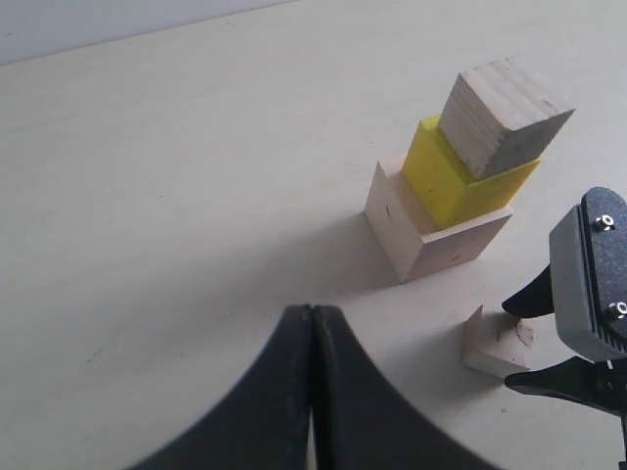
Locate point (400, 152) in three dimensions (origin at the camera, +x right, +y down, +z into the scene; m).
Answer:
(0.091, -0.063, 0.498)

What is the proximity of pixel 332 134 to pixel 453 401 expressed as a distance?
277 mm

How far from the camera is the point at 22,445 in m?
0.342

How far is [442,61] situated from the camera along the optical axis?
1.880 feet

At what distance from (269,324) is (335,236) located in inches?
3.98

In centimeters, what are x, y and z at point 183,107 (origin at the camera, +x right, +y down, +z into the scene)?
(-13.6, -11.2, 51.3)

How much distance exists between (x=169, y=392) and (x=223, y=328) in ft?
0.198

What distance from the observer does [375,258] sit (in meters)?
0.433

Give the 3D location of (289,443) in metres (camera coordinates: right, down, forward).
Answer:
(-0.003, 0.030, 0.064)

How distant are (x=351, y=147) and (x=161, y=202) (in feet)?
0.644

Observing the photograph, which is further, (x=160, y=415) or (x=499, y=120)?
(x=160, y=415)

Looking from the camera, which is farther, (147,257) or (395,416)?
(147,257)

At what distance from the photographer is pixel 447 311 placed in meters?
0.411

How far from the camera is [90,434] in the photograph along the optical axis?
1.141ft

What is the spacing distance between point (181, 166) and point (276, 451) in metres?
0.437

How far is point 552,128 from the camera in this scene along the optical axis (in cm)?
28.8

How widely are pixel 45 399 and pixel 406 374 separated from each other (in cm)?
27.1

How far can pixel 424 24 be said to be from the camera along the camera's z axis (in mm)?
605

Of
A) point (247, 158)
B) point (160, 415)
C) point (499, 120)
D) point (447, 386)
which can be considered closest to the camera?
point (499, 120)

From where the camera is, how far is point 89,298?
400 mm

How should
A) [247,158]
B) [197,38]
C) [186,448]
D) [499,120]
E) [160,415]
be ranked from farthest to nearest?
[197,38] > [247,158] > [160,415] > [499,120] > [186,448]

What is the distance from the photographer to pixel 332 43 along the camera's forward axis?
0.578 meters

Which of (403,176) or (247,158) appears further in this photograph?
(247,158)
